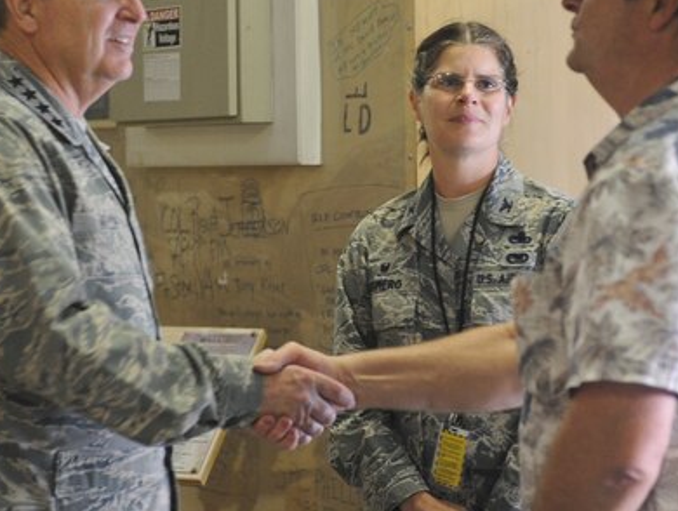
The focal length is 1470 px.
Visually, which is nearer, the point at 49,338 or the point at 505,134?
the point at 49,338

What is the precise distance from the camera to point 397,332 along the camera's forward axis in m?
2.96

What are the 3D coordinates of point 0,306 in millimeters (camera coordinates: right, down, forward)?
(-461, 70, 2017)

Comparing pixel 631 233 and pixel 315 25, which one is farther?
pixel 315 25

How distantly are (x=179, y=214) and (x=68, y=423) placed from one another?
2.01 metres

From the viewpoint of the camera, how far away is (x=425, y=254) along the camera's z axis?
9.73 feet

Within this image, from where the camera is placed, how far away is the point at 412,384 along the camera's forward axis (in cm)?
248

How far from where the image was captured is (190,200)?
13.4ft

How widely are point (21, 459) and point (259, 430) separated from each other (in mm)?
414

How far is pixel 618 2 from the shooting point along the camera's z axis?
1.79 meters

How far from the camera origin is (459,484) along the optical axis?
9.33 ft

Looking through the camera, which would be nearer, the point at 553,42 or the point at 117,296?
the point at 117,296

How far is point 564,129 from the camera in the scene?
3732 mm

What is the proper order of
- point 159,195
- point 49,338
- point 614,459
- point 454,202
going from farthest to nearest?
point 159,195
point 454,202
point 49,338
point 614,459

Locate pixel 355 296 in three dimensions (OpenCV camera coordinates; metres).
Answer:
(0.03, 0.08, 3.05)

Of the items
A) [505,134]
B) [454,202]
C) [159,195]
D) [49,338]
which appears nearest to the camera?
[49,338]

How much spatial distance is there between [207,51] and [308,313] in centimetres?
72

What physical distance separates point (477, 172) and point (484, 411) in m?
0.65

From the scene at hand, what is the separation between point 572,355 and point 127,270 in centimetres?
85

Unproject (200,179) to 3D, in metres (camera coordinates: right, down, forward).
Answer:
(-0.38, -0.21, 4.03)

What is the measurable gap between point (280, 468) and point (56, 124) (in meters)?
1.80

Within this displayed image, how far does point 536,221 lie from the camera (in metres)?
2.92

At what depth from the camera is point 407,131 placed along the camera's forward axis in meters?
3.44
